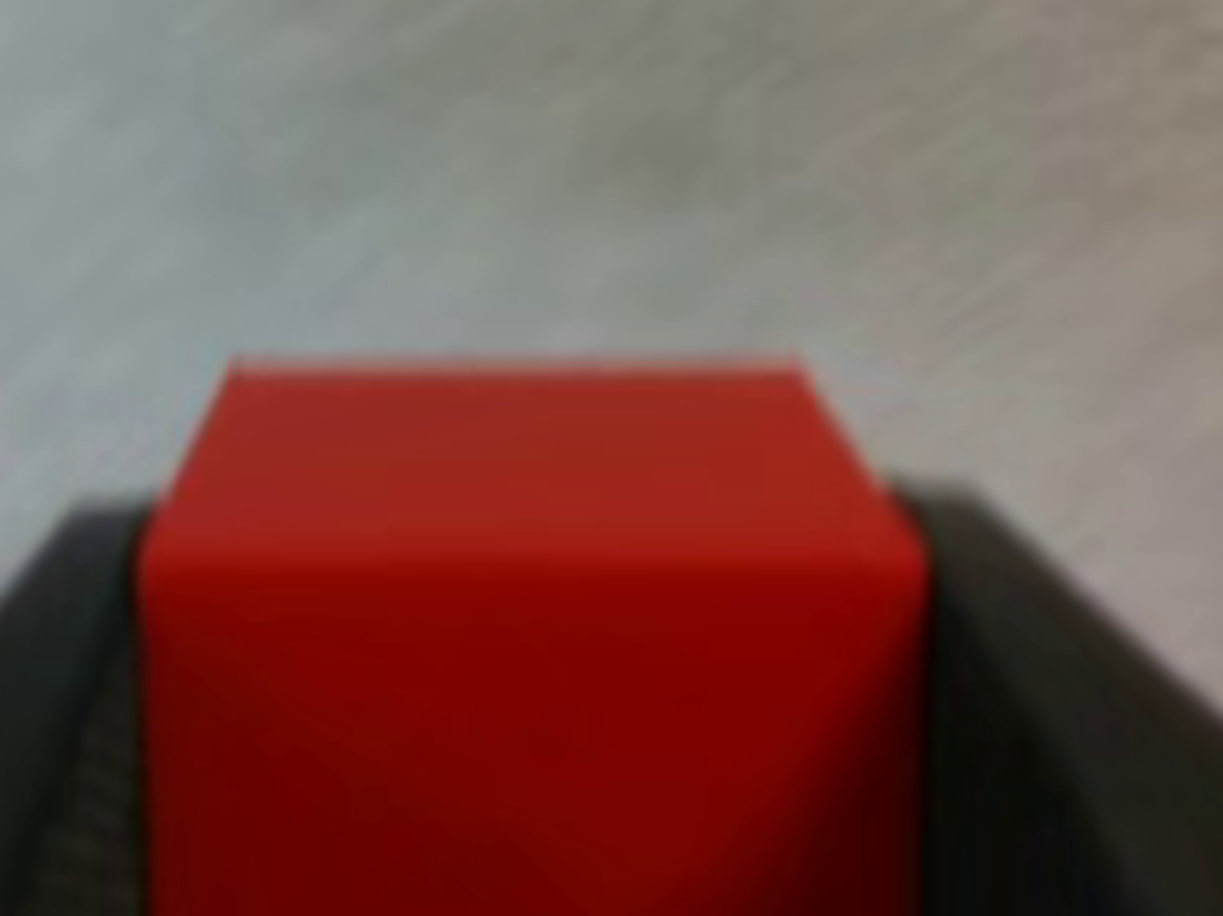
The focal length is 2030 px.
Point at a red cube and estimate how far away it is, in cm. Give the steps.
Location: (526, 646)
Edges: (145, 648), (920, 648)
Size in the image = 920 − 145 = 775 px
Real size ≈ 4.0 cm
Distance from the camera = focal length × real size / size in the image = 2030 × 4.0 / 775 = 10.5 cm
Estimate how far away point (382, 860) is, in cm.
10.6
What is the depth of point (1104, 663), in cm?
9.8
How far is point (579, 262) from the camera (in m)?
0.27
